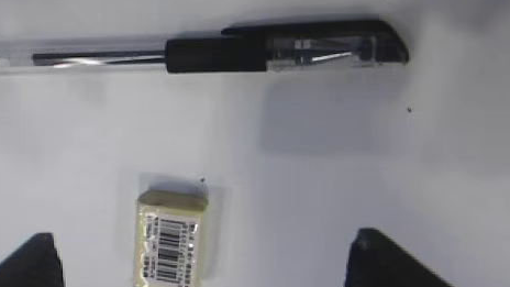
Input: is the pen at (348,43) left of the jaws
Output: No
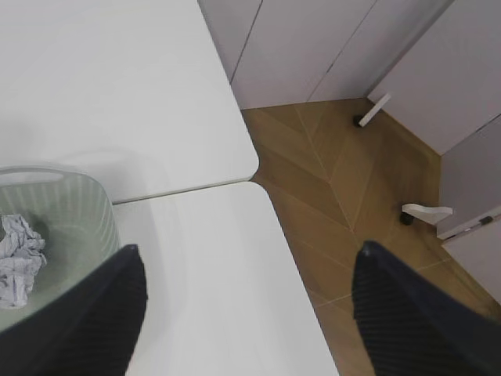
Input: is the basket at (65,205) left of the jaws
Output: Yes
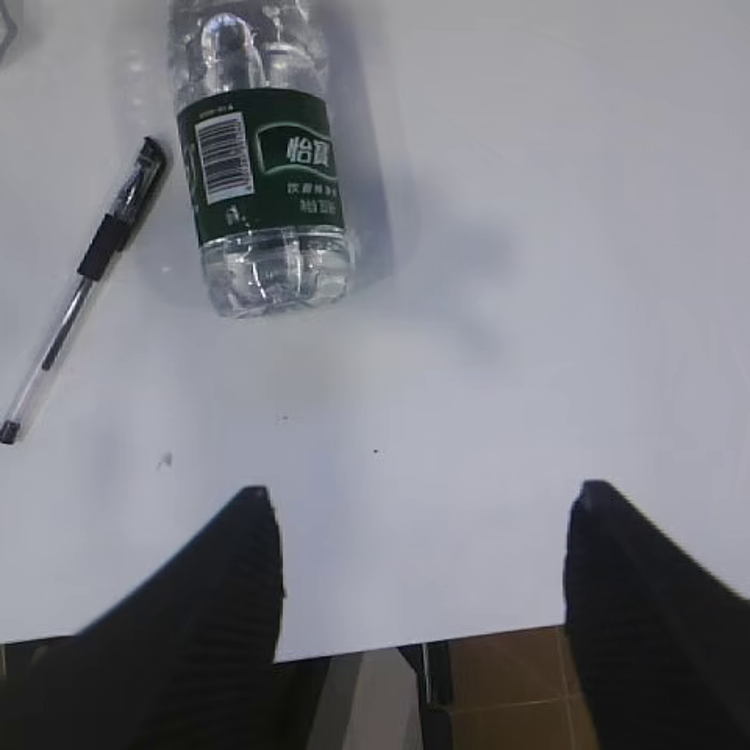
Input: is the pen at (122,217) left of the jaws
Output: Yes
